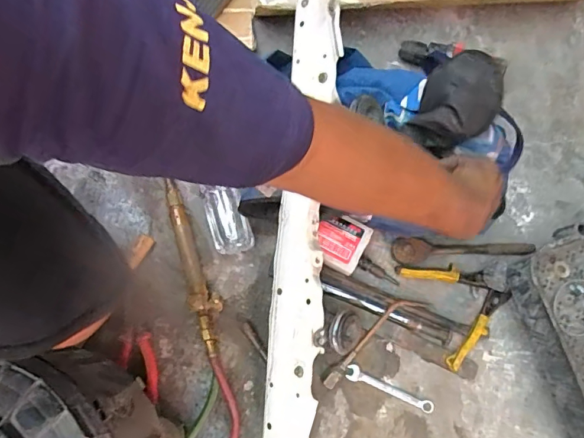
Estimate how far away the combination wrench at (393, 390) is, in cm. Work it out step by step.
Opposite edges: (346, 369), (433, 411)
Physical size across the line of sight ≈ 15.4 cm
Apparent size = √((433 - 346)² + (411 - 369)²) = 97 px
Focal length ≈ 450 px
Depth = focal length × physical size / apparent size = 450 × 15.4 / 97 = 71.4 cm
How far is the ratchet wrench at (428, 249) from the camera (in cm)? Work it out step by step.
Opposite edges: (391, 251), (534, 251)
Physical size across the line of sight ≈ 24.1 cm
Apparent size = 534 - 391 = 143 px
Depth = focal length × physical size / apparent size = 450 × 24.1 / 143 = 75.8 cm
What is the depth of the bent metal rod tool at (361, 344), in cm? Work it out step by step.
Opposite edges: (322, 383), (414, 300)
Physical size across the line of sight ≈ 19.8 cm
Apparent size = √((414 - 322)² + (383 - 300)²) = 124 px
Depth = focal length × physical size / apparent size = 450 × 19.8 / 124 = 71.9 cm
